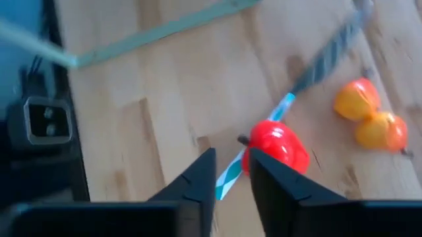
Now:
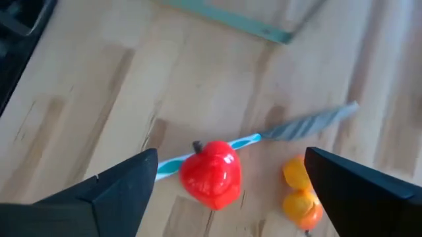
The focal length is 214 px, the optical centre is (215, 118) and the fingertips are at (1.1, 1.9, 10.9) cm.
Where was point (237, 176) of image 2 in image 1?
[296, 143]
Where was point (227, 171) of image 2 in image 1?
[283, 144]
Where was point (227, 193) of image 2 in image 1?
[297, 163]
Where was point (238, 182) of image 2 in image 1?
[300, 147]
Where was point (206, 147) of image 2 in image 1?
[251, 135]
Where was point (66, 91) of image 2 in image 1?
[120, 162]
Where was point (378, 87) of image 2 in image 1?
out of view
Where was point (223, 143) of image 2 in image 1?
[264, 122]
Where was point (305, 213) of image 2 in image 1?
[386, 135]
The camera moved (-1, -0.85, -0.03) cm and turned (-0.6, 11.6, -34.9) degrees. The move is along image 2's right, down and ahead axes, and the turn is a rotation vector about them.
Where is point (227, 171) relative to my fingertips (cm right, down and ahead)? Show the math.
Match in image 1: (283, 144)
Lens distortion: small
Corrected for the turn = (283, 144) rotated by (0.6, -11.6, 34.9) degrees = (215, 162)
Disparity in x = 215 - 227 = -12 px
Pixels from centre = 215 - 215 = 0 px
Depth = (focal length · move right - pixels from centre · move ahead) / disparity = (214 · (-1) - 0 · (-0.03)) / (-12) = (-214 - 0) / (-12) = -214 / (-12) = 17.8 cm
Right of the camera = (x - centre x) · depth / focal length = (227 - 215) · 17.8 / 214 = 1.0 cm
Down from the camera = (y - centre y) · depth / focal length = (171 - 118) · 17.8 / 214 = 4.4 cm
Offset = (right, down, depth) - fingertips = (1.0, 4.4, 17.8) - (1.1, 1.9, 10.9) = (-0.1, 2.5, 6.9) cm
Would the fingertips close on that exact spot? no
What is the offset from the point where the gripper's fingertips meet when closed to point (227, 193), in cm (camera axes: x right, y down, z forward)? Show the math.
Match in image 1: (297, 163)
Lens distortion: small
Corrected for the turn = (297, 163) rotated by (0.6, -11.6, 34.9) degrees = (215, 184)
Disparity in x = 215 - 227 = -12 px
Pixels from centre = 215 - 215 = 0 px
Depth = (focal length · move right - pixels from centre · move ahead) / disparity = (214 · (-1) - 0 · (-0.03)) / (-12) = (-214 - 0) / (-12) = -214 / (-12) = 17.8 cm
Right of the camera = (x - centre x) · depth / focal length = (227 - 215) · 17.8 / 214 = 1.0 cm
Down from the camera = (y - centre y) · depth / focal length = (193 - 118) · 17.8 / 214 = 6.2 cm
Offset = (right, down, depth) - fingertips = (1.0, 6.2, 17.8) - (1.1, 1.9, 10.9) = (-0.1, 4.3, 6.9) cm
Would the fingertips close on that exact spot? no
